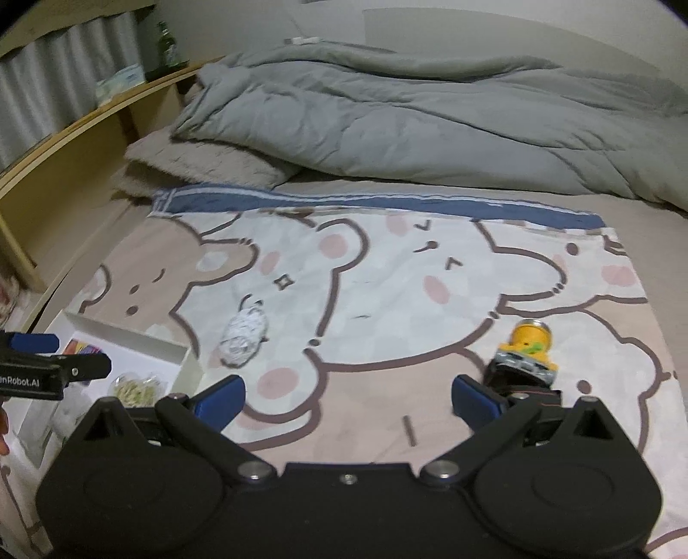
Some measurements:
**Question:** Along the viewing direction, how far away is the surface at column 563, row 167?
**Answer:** roughly 541 mm

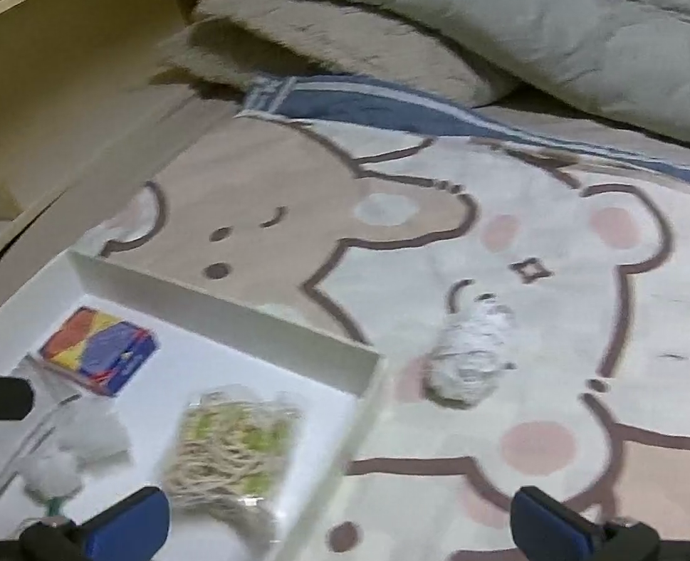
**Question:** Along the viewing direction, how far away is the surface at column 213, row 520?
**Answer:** roughly 289 mm

